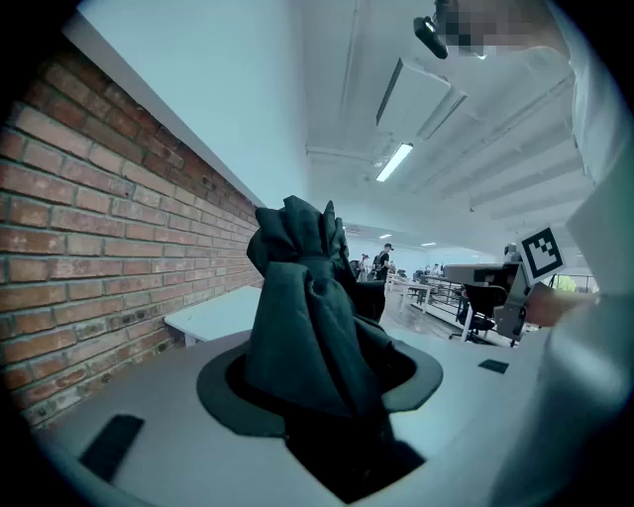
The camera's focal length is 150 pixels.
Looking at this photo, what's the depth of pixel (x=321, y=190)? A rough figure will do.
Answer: Close to 363 cm.
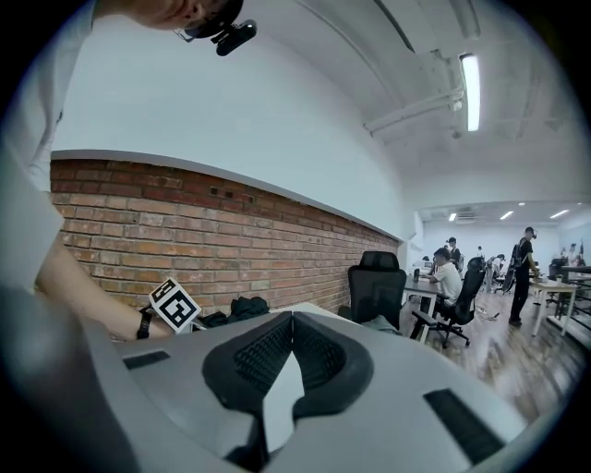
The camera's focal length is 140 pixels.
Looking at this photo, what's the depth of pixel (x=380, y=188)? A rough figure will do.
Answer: Close to 150 cm.
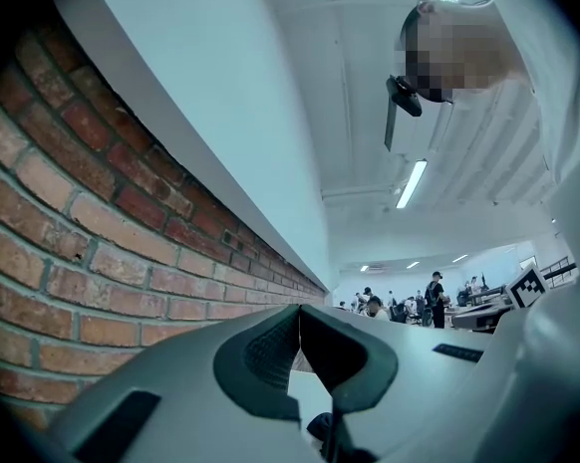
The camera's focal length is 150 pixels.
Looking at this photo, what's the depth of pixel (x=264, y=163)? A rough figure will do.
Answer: Close to 45 cm.
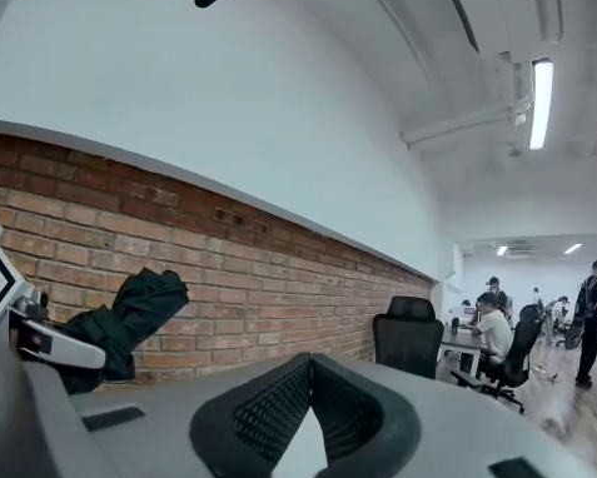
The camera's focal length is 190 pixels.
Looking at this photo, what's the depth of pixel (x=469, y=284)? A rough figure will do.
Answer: Close to 357 cm.
